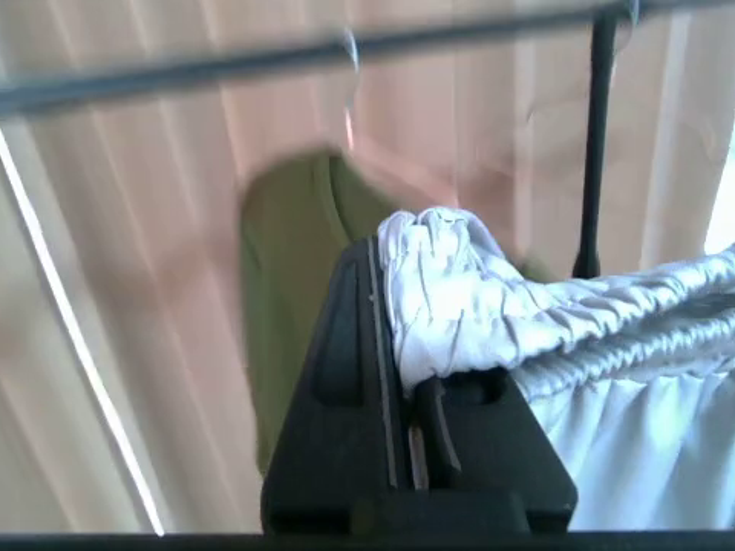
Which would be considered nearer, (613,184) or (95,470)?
(95,470)

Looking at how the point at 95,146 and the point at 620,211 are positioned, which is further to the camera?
the point at 620,211

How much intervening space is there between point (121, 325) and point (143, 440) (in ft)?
0.558

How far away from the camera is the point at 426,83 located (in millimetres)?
667

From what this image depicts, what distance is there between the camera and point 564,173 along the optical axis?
2.726 feet

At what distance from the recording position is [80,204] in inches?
21.03

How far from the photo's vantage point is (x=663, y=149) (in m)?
0.919

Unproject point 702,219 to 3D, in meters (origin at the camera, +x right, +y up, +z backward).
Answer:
(0.695, 0.117, -1.052)

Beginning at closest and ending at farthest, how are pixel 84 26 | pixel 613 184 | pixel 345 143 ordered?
pixel 84 26, pixel 345 143, pixel 613 184

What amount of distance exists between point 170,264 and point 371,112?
32.2 centimetres

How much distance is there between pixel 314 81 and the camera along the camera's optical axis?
23.88 inches

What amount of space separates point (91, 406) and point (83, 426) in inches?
1.21

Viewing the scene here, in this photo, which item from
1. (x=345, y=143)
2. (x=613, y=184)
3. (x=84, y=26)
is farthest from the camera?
(x=613, y=184)

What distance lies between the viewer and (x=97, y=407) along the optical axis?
60.5 cm

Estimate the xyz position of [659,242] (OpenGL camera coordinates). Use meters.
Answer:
(0.589, 0.067, -1.022)

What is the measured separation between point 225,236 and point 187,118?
0.146 meters

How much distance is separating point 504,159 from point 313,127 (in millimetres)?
311

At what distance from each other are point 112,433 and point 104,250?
0.243 m

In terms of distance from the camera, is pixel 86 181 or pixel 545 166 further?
pixel 545 166

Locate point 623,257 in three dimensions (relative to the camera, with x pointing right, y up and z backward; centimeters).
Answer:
(50.4, 3.5, -99.5)

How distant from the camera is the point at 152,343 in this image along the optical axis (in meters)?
0.628

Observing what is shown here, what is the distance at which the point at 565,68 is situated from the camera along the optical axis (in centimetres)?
74.8

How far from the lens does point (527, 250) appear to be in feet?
2.848
